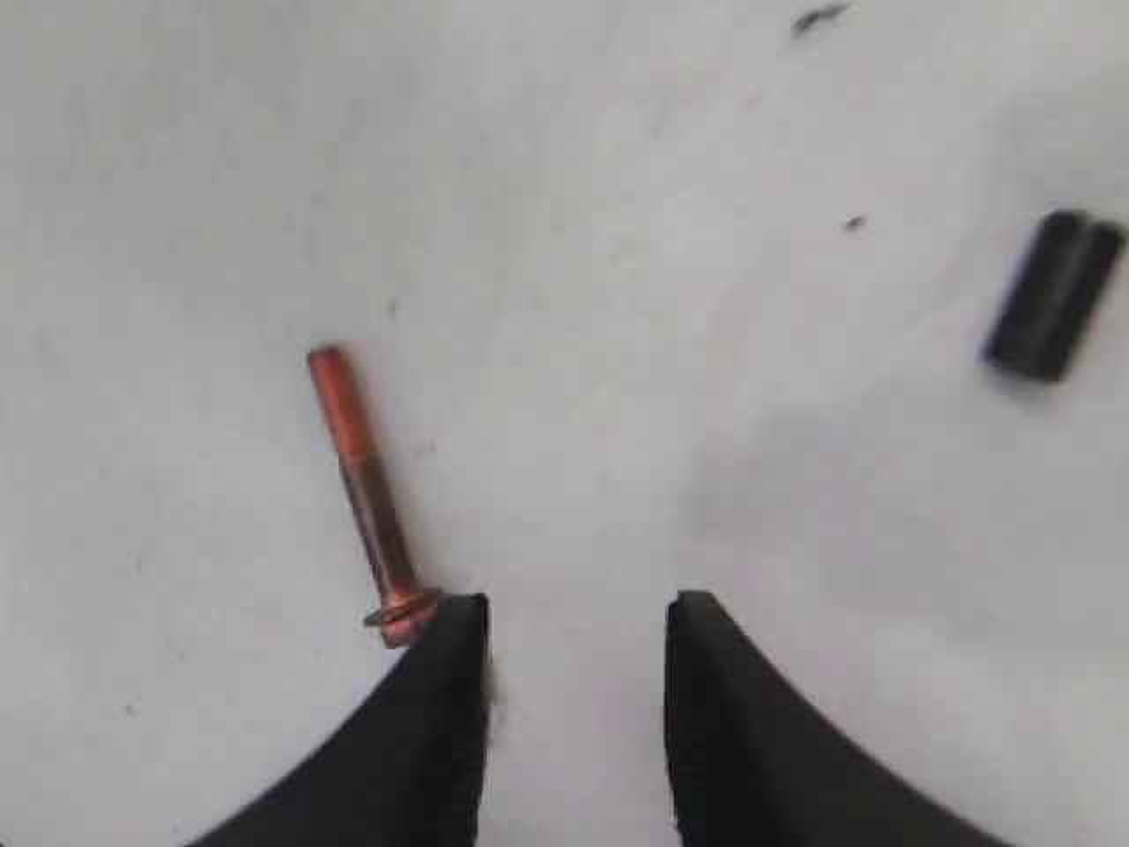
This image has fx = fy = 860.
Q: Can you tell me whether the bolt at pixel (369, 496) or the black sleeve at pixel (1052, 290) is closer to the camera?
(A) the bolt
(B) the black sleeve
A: B
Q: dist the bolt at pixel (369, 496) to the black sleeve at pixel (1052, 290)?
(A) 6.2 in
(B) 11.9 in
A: A
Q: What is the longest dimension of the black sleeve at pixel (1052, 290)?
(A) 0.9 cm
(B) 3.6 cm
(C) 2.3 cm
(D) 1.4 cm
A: B
